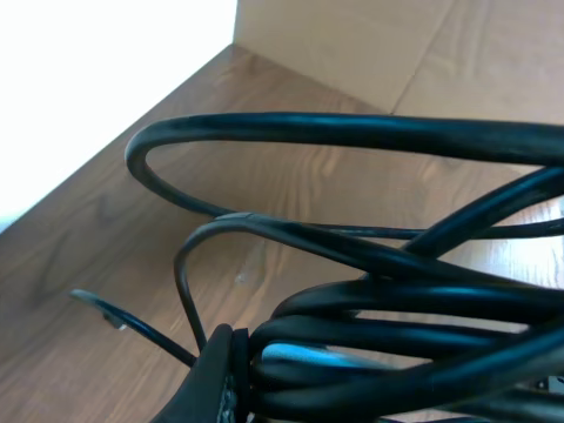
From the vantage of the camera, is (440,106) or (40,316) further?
(440,106)

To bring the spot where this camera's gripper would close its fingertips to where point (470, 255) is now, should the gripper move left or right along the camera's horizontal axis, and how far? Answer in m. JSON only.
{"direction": "right", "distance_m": 0.329}

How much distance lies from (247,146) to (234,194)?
0.394 feet

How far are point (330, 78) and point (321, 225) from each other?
1.328 feet

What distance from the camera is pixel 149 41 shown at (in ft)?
1.998

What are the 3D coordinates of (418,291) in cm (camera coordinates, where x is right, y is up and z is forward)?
(2.7, -1.6, 7.7)

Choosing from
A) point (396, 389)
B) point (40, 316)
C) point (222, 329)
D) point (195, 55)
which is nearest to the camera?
point (396, 389)

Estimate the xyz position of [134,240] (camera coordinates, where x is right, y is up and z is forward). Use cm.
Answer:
(-21.0, -4.1, 53.5)

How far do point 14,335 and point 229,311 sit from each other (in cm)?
25.3

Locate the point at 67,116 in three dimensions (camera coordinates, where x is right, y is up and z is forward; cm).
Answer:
(-29.7, 13.1, 51.3)

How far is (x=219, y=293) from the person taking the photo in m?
0.517

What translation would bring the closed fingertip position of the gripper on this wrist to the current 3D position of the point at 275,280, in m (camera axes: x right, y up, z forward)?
(-0.005, -0.065, 0.454)

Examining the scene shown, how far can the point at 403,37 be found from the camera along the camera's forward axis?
0.746m

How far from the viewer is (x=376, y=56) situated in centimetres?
79.4

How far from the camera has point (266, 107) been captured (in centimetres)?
78.6

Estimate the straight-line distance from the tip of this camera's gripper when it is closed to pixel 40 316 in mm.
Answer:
461

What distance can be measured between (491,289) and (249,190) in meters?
0.578

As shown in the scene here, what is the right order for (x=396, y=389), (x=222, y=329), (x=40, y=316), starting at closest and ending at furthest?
(x=396, y=389) < (x=222, y=329) < (x=40, y=316)

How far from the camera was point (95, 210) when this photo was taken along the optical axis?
1.799ft

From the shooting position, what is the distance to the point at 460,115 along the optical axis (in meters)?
0.814

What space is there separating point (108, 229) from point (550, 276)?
0.736m

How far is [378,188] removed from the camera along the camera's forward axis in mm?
716

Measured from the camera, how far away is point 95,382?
0.417 metres

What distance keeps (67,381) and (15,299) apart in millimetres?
125

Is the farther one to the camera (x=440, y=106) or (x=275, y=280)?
(x=440, y=106)

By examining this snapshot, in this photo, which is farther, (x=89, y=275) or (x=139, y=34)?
(x=139, y=34)

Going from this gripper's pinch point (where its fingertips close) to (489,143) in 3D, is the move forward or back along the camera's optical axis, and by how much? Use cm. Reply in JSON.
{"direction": "back", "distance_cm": 3.4}
